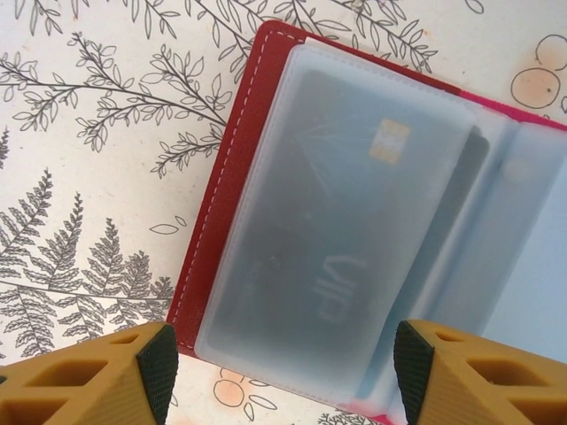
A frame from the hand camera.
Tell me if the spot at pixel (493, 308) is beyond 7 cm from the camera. Yes.
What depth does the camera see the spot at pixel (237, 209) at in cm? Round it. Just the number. 11
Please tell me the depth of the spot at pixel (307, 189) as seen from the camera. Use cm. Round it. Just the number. 10
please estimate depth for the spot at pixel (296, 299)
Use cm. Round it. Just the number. 11
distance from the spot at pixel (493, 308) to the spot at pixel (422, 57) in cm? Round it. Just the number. 8
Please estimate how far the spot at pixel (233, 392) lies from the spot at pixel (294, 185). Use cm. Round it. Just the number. 8
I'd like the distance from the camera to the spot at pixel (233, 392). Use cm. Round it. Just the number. 12
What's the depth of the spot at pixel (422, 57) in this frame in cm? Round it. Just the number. 10
